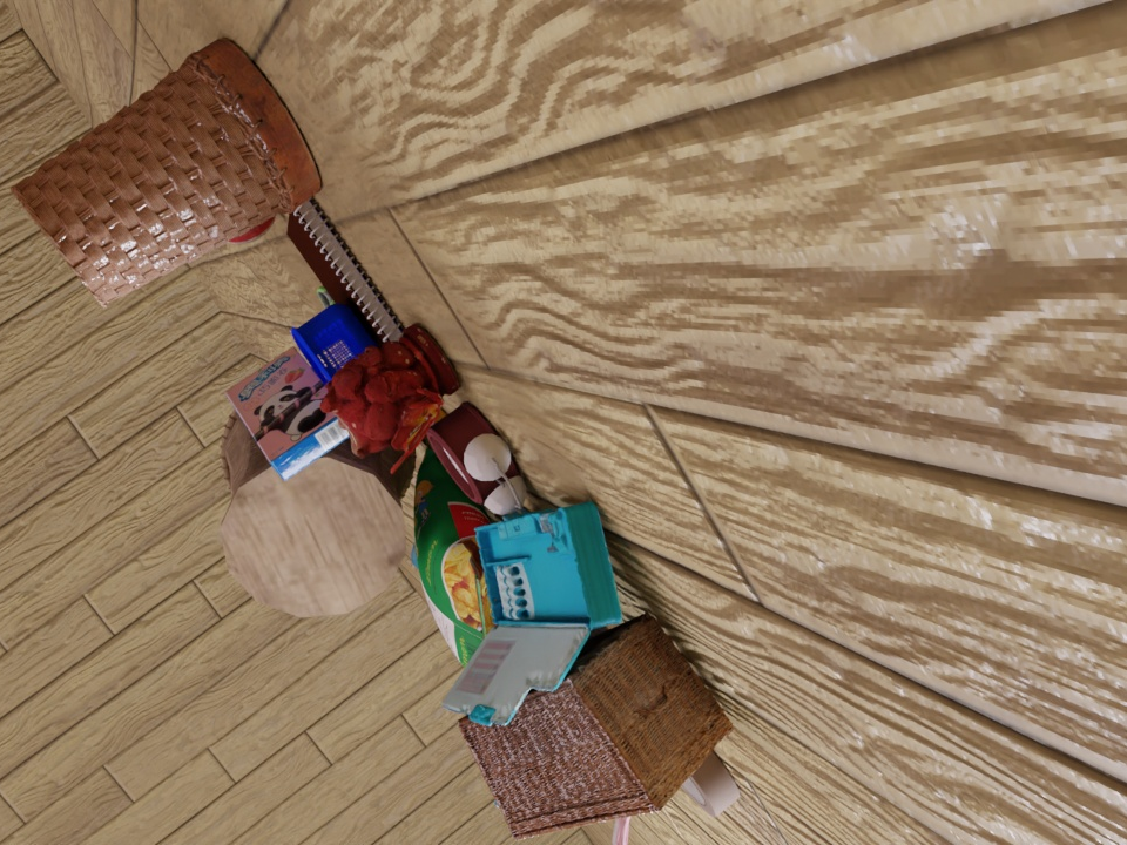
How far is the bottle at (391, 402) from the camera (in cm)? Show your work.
Endpoints: (352, 447), (456, 371)
Physical span ≈ 11.0 cm
Apparent span = √((456 - 352)² + (447 - 371)²) = 129 px
Focal length ≈ 1080 px
Distance from the camera = focal length × physical span / apparent span = 1080 × 11.0 / 129 = 92.1 cm
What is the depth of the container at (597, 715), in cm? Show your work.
Endpoints: (499, 806), (700, 677)
Physical span ≈ 19.4 cm
Apparent span = √((700 - 499)² + (806 - 677)²) = 239 px
Distance from the camera = focal length × physical span / apparent span = 1080 × 19.4 / 239 = 87.7 cm
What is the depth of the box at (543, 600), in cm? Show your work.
Endpoints: (510, 518), (509, 723)
Physical span ≈ 16.6 cm
Apparent span = √((510 - 509)² + (723 - 518)²) = 205 px
Distance from the camera = focal length × physical span / apparent span = 1080 × 16.6 / 205 = 87.5 cm
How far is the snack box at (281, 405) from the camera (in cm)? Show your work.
Endpoints: (259, 369), (319, 458)
Physical span ≈ 10.7 cm
Apparent span = √((319 - 259)² + (458 - 369)²) = 107 px
Distance from the camera = focal length × physical span / apparent span = 1080 × 10.7 / 107 = 108.0 cm
